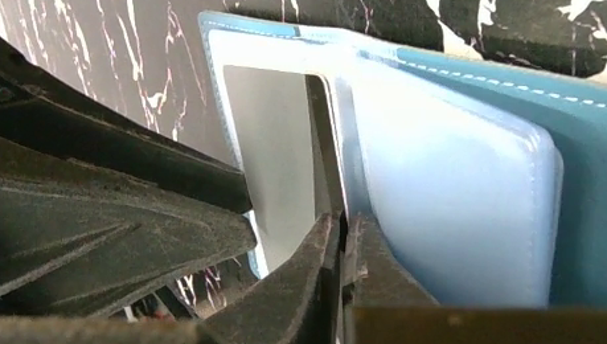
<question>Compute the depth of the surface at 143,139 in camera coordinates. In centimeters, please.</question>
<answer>Its depth is about 18 cm.</answer>
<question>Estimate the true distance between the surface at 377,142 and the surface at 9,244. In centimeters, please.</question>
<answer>Around 11 cm.</answer>
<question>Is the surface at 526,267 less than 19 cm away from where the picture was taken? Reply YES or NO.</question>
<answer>YES</answer>
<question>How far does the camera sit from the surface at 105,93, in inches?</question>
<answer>Around 14 in.</answer>
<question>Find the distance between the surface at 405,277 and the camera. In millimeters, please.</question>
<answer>Estimated at 96 mm.</answer>
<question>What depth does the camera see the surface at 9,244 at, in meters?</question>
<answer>I'd estimate 0.17 m.</answer>
